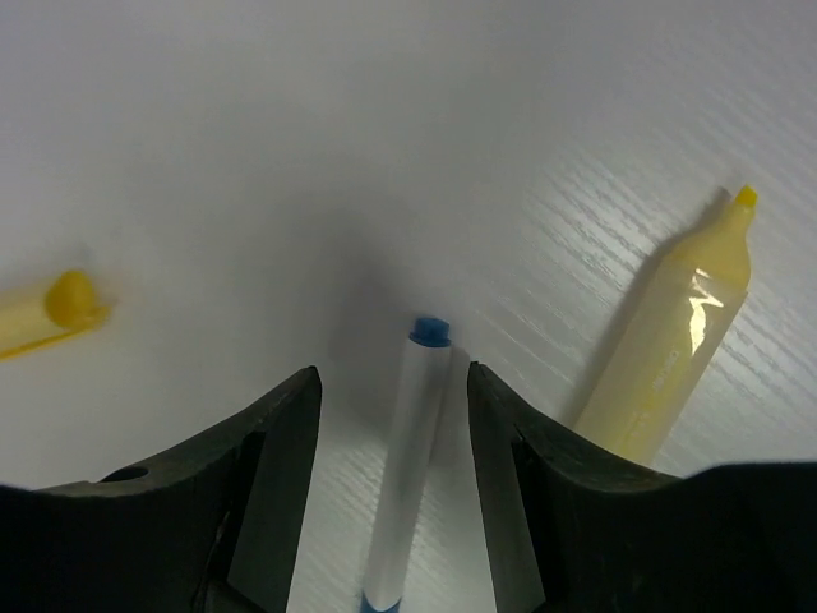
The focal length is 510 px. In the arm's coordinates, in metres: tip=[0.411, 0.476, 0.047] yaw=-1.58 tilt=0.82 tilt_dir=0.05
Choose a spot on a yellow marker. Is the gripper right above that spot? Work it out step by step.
Yellow marker: pixel (696, 293)
Where the gripper would land: (395, 372)
Gap right in the image ≈ 0.082 m
Gap up in the image ≈ 0.023 m
Image right, in the arm's axes = (cos(yaw), sin(yaw)) = (cos(-1.58), sin(-1.58)) = (-0.009, -1.000)
Image up, in the arm's axes = (-sin(yaw), cos(yaw)) = (1.000, -0.009)
Move = gap right · image right + gap up · image up = 0.082 · (-0.009, -1.000) + 0.023 · (1.000, -0.009) = (0.022, -0.082) m
Target = tip + move = (0.411, 0.476) + (0.022, -0.082) = (0.433, 0.394) m
Length of the move = √(0.022² + (-0.082)²) = 0.085 m
Lined up (within 0.02 m)? 0.085 ≥ 0.02, so no
